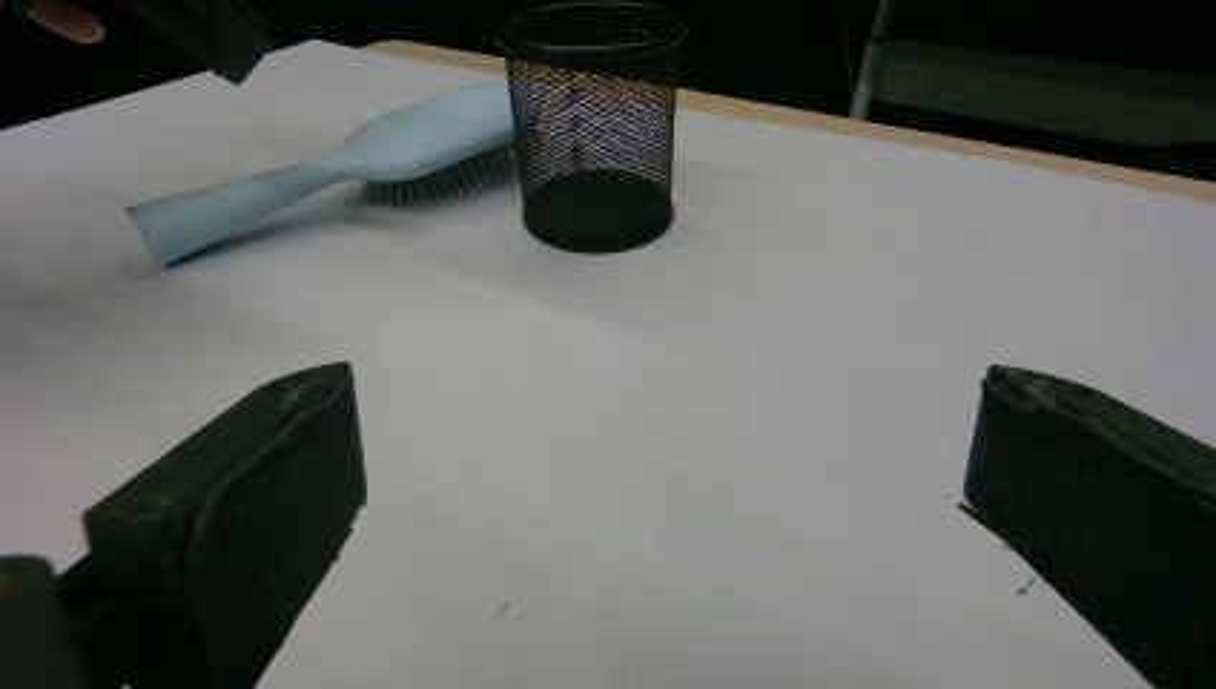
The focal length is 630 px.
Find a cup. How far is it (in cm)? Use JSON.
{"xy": [592, 50], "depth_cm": 25.0}
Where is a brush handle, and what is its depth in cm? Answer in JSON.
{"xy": [196, 219], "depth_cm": 30.5}
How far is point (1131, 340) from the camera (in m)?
0.263
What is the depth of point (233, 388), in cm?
24.7
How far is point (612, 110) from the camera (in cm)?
27.3
